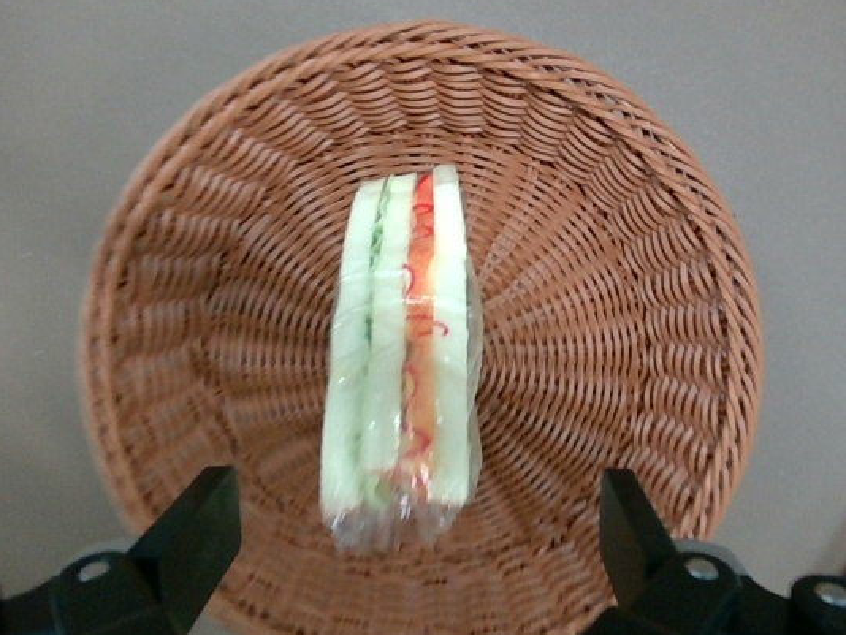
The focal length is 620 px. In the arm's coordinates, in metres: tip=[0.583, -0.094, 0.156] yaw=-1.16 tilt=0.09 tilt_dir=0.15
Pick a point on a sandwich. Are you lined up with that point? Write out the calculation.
Sandwich: at (400, 361)
Going straight down, the gripper lands at: (429, 437)
Offset right in the picture ≈ -0.010 m
Offset up in the picture ≈ 0.022 m
Picture right, in the arm's axes = (cos(yaw), sin(yaw)) = (cos(-1.16), sin(-1.16)) = (0.399, -0.917)
Picture up, in the arm's axes = (-sin(yaw), cos(yaw)) = (0.917, 0.399)
Move = offset right × picture right + offset up × picture up = -0.010 × (0.399, -0.917) + 0.022 × (0.917, 0.399) = (0.016, 0.018) m
Goal = tip + move = (0.583, -0.094) + (0.016, 0.018) = (0.599, -0.076) m
Length of the move = √(0.016² + 0.018²) = 0.024 m
Lined up (within 0.02 m)? 0.024 ≥ 0.02, so no
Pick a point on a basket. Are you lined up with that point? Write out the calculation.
Basket: at (624, 257)
Going straight down, the gripper lands at: (429, 437)
Offset right in the picture ≈ 0.094 m
Offset up in the picture ≈ 0.052 m
Picture right, in the arm's axes = (cos(yaw), sin(yaw)) = (cos(-1.16), sin(-1.16)) = (0.399, -0.917)
Picture up, in the arm's axes = (-sin(yaw), cos(yaw)) = (0.917, 0.399)
Move = offset right × picture right + offset up × picture up = 0.094 × (0.399, -0.917) + 0.052 × (0.917, 0.399) = (0.085, -0.065) m
Goal = tip + move = (0.583, -0.094) + (0.085, -0.065) = (0.668, -0.159) m
Length of the move = √(0.085² + (-0.065)²) = 0.107 m
Lined up (within 0.02 m)? 0.107 ≥ 0.02, so no
